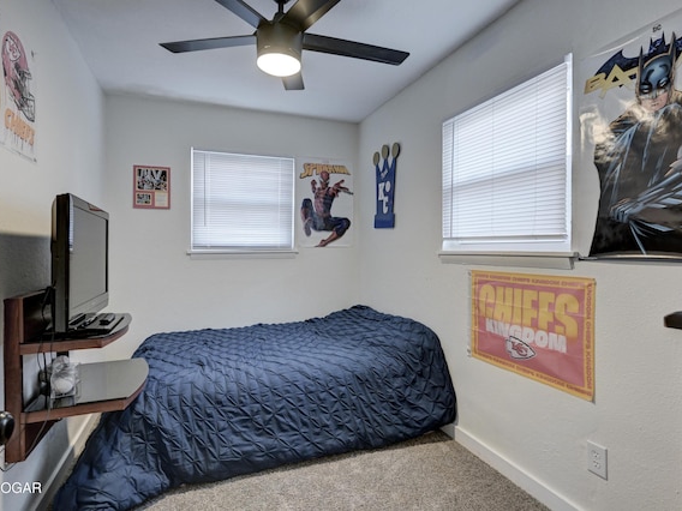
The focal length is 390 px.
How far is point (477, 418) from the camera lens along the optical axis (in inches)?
89.7

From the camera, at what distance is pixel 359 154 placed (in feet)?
12.6

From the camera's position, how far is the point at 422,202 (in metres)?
2.80

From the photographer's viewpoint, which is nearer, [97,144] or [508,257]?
[508,257]

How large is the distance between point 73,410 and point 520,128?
7.75 feet

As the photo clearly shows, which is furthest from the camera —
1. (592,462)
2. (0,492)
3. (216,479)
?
(216,479)

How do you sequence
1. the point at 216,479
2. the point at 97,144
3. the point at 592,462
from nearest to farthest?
1. the point at 592,462
2. the point at 216,479
3. the point at 97,144

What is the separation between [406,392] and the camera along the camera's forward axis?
2.37 m

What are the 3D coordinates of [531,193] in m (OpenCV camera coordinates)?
(0.95, -0.31, 1.95)

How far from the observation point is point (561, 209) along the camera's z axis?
1780 mm

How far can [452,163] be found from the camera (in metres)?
2.51

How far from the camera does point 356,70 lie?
106 inches

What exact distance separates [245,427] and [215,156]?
2333mm

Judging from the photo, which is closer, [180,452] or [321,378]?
[180,452]

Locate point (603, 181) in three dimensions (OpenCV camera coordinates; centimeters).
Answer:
(105, -30, 156)

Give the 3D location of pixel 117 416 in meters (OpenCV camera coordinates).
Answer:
(-1.07, 0.77, 1.84)

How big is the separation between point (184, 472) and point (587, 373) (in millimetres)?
1883

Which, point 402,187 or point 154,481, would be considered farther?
point 402,187

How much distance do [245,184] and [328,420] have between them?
2221 millimetres

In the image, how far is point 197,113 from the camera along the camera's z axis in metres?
3.33

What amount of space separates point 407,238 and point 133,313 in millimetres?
2293

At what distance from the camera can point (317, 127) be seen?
372 cm

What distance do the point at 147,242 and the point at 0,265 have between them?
1.90m
